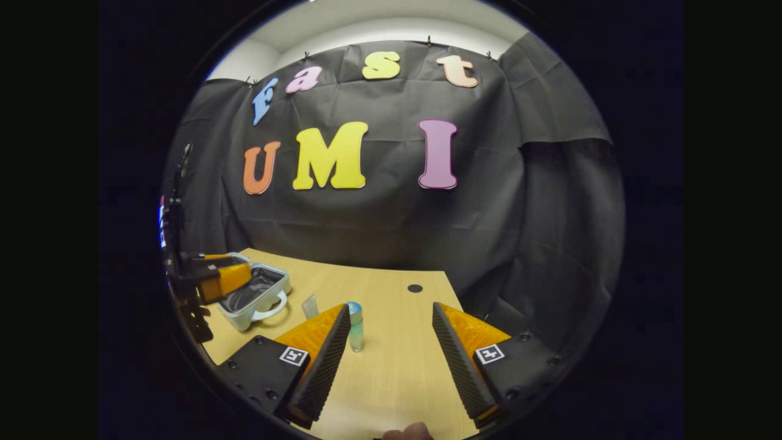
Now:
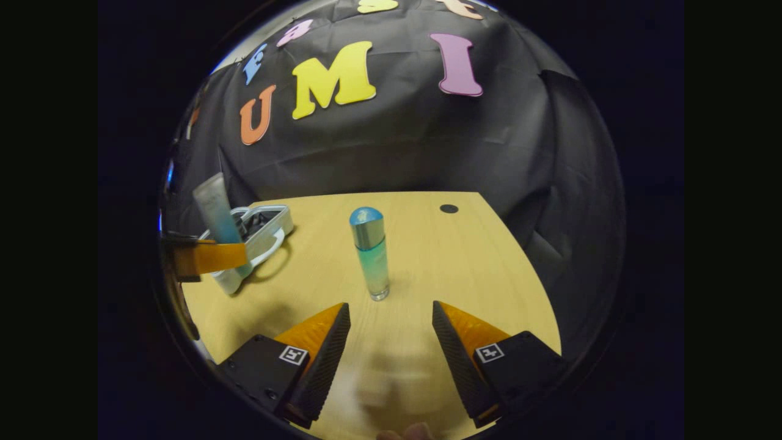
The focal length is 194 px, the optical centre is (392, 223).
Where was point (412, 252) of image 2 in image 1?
[382, 323]
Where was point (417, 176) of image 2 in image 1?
[393, 256]
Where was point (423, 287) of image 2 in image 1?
[389, 347]
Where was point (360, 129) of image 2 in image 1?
[350, 213]
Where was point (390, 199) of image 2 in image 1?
[369, 274]
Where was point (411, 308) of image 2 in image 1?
[380, 361]
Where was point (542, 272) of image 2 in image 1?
[506, 331]
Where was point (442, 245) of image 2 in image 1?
[405, 318]
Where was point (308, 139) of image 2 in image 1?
[304, 210]
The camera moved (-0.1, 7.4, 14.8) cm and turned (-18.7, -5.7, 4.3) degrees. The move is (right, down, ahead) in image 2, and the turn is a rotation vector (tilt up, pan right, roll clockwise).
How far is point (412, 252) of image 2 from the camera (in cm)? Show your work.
Match in image 1: (382, 323)
Lens distortion: too large to triangulate
Depth by eye: about 38.1 cm
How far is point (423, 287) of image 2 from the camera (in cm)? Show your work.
Match in image 1: (389, 347)
Lens distortion: too large to triangulate
Depth by eye: about 29.7 cm
